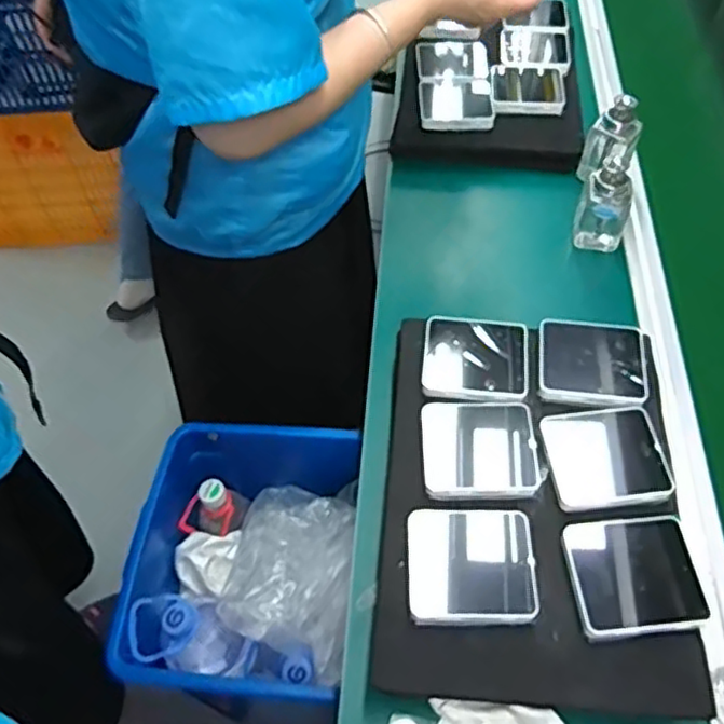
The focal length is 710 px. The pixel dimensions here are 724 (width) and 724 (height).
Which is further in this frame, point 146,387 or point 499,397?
point 146,387

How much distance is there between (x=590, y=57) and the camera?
1.117m

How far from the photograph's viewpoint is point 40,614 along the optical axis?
3.692 ft

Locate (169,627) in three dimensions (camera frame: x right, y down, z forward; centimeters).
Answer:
(-21.0, 29.0, 80.2)

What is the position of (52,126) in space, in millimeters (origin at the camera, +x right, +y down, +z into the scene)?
(-745, -568, 1722)

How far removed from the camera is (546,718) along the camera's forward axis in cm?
57.6

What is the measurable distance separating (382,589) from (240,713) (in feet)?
2.829

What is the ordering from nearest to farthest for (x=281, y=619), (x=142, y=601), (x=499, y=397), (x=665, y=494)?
(x=665, y=494), (x=499, y=397), (x=281, y=619), (x=142, y=601)

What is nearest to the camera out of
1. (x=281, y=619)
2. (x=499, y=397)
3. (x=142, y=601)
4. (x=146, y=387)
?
(x=499, y=397)

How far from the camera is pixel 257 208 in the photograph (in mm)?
816

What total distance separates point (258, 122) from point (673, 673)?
0.558 metres

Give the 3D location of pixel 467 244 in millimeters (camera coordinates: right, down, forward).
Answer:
(138, -154, 921)

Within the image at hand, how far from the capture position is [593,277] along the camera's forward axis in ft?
2.938

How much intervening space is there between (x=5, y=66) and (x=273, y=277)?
99.0 centimetres

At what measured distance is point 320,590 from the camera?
788mm

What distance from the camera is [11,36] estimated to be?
1.576 metres

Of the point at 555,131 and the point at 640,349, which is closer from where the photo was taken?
the point at 640,349

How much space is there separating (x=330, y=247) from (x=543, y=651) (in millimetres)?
731

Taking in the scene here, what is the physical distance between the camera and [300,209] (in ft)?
2.842

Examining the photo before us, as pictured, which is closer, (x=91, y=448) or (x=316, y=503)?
(x=316, y=503)

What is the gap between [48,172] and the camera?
1.825 m

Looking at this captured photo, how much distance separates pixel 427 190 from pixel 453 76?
18.4 cm

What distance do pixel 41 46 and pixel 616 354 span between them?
59.03 inches
